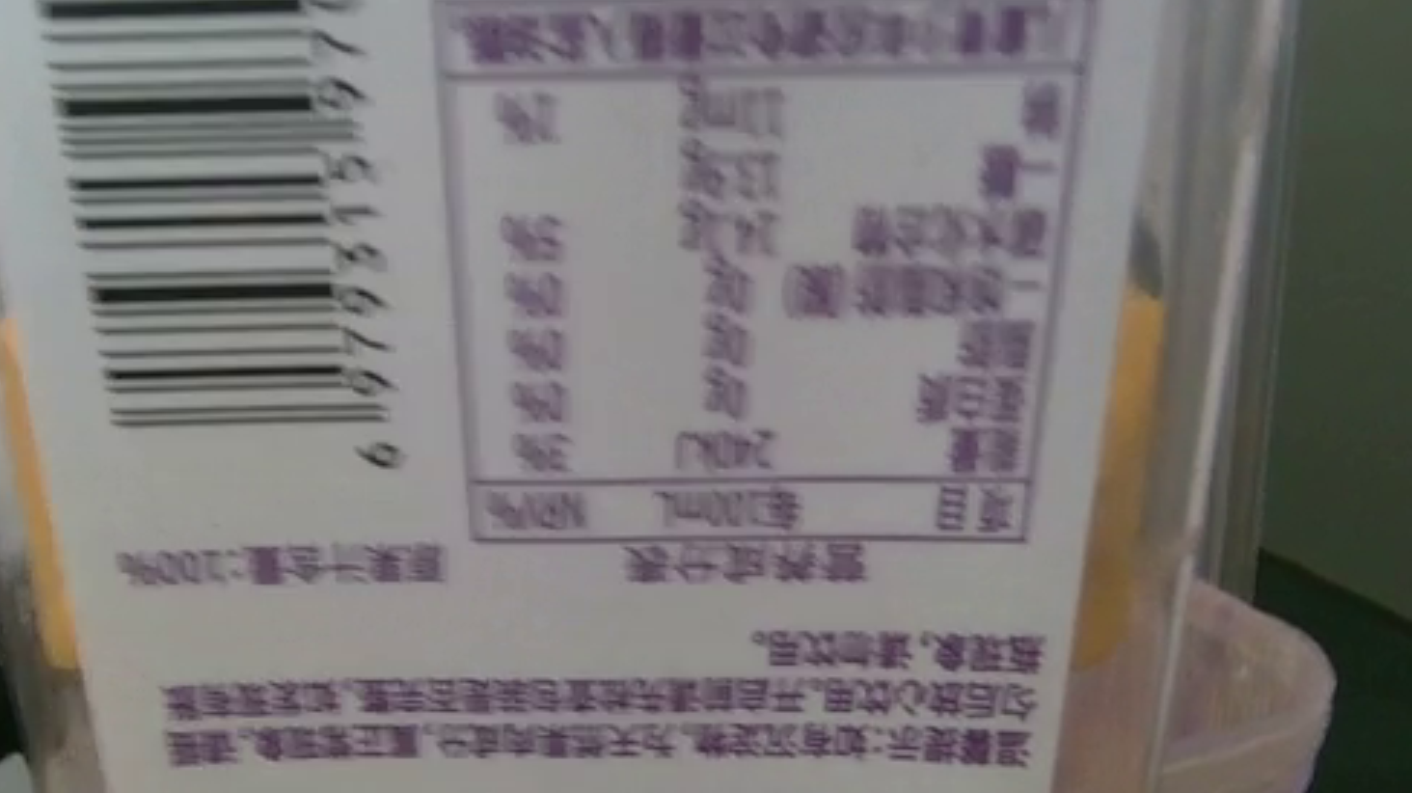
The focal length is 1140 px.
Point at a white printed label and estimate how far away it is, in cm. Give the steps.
Location: (565, 230)
Opposite edges: (53, 503), (1086, 503)
Size in pixels = 1086 - 53 = 1033 px
Real size ≈ 5.3 cm
Depth = focal length × real size / size in pixels = 1140 × 5.3 / 1033 = 5.8 cm
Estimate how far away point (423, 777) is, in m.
0.063
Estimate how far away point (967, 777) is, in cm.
6.2
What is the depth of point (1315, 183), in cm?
255.7
